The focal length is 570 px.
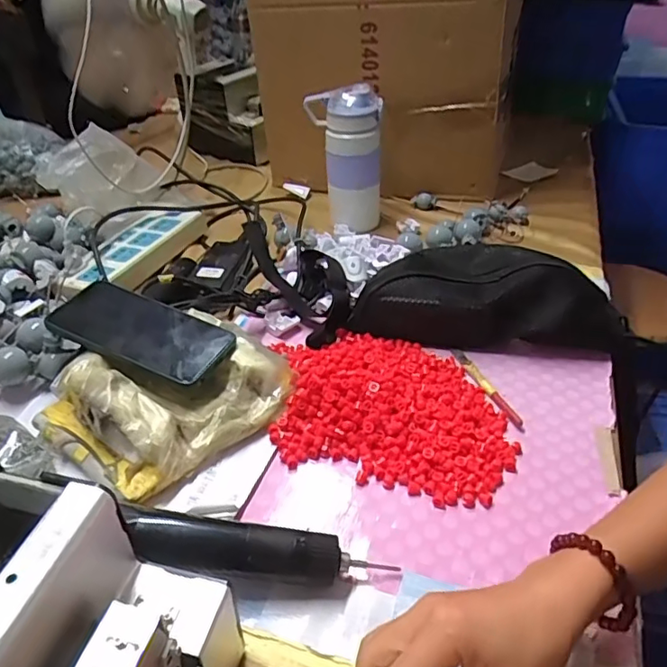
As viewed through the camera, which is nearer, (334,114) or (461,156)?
(334,114)

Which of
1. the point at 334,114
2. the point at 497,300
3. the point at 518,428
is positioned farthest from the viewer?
the point at 334,114

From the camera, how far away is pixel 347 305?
64.8cm

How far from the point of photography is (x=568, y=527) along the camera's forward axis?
429mm

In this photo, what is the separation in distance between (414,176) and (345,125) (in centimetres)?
31.8

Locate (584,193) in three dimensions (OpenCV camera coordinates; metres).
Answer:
(0.447, -0.250, 1.012)

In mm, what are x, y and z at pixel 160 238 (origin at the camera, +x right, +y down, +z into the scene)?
(-242, -133, 796)

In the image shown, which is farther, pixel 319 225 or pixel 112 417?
pixel 319 225

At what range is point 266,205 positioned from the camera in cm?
98.1

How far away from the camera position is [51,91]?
49.74 inches

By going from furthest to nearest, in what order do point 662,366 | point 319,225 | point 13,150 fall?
1. point 662,366
2. point 13,150
3. point 319,225

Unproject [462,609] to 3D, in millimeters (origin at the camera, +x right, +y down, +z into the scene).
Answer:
(64, 137, 281)

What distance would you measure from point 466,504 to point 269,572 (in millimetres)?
162

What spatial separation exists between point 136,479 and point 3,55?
1.23 metres

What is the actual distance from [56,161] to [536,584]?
87.8 centimetres

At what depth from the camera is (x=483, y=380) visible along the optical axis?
556 millimetres

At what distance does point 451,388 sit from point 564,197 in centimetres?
58.4

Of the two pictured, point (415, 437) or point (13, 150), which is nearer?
point (415, 437)

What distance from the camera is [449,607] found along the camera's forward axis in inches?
11.18

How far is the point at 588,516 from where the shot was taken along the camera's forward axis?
434 millimetres

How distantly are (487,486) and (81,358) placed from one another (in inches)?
14.64

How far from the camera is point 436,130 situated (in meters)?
0.96

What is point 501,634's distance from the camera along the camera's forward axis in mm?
277
